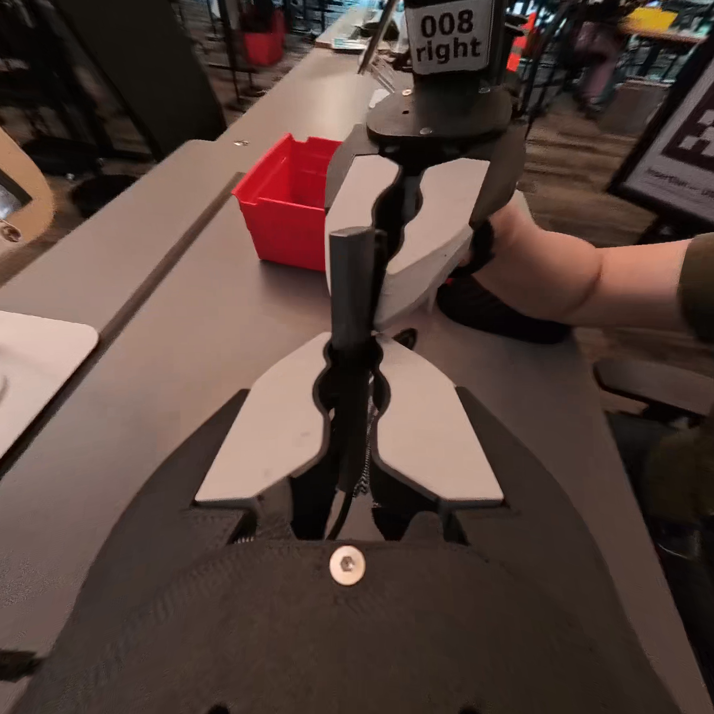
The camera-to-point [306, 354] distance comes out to eleven centimetres.
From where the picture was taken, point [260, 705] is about four centimetres away.
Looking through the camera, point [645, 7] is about three hundred five centimetres away.
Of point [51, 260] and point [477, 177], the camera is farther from point [51, 260].
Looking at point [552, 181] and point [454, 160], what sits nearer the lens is point [454, 160].
